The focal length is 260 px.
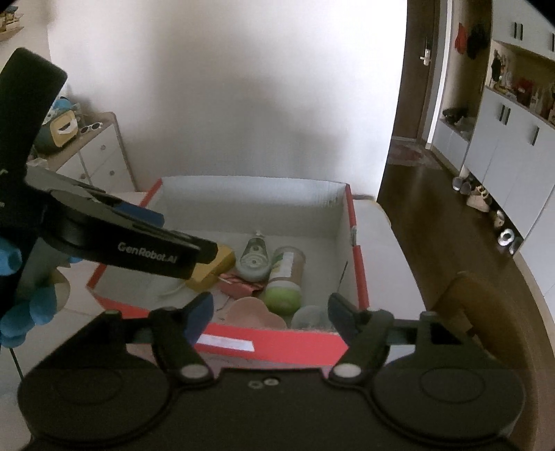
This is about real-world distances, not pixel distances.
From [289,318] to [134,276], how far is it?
20.8 cm

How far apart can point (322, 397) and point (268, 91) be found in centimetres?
107.7

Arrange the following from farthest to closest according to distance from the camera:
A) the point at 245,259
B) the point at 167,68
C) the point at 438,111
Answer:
the point at 438,111, the point at 167,68, the point at 245,259

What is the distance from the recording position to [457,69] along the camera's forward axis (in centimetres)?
167.0

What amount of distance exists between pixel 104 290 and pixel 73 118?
40.33 inches

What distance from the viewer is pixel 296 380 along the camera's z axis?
0.054 m

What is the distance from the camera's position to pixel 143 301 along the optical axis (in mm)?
321

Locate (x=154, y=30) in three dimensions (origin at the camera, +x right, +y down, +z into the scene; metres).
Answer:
(-0.471, -0.829, 0.712)

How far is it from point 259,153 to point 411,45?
85.78 inches

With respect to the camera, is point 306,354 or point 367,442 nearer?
point 367,442

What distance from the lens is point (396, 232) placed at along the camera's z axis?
1507 mm

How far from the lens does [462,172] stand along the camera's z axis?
185.2 cm

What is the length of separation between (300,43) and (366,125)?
1.491 feet

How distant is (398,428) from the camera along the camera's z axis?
3.5 cm

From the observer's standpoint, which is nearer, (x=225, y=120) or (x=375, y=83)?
(x=375, y=83)

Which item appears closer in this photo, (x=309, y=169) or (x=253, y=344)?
(x=253, y=344)

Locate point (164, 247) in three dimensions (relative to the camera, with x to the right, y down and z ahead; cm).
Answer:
(-5.7, 0.6, 13.1)

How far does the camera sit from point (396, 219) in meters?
1.587

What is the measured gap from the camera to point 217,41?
30.47 inches

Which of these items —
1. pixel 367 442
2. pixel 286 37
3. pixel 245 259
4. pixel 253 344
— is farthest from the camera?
pixel 286 37

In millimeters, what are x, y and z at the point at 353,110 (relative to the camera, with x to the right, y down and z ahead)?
(346, -531, 964)

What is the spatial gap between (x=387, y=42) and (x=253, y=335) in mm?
1102

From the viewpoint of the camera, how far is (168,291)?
1.095 ft
